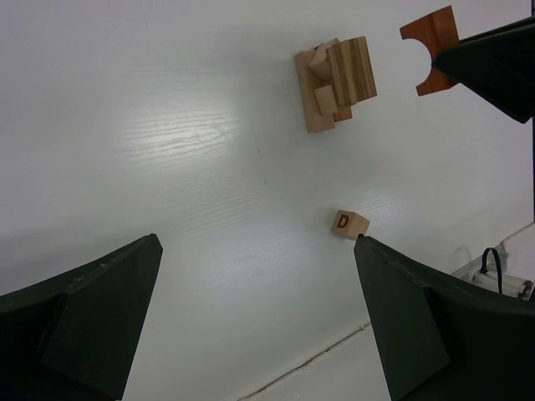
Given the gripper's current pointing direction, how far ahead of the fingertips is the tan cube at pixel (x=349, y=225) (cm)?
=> 15.1cm.
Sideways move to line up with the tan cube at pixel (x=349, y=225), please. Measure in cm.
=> 10.4cm to the right.
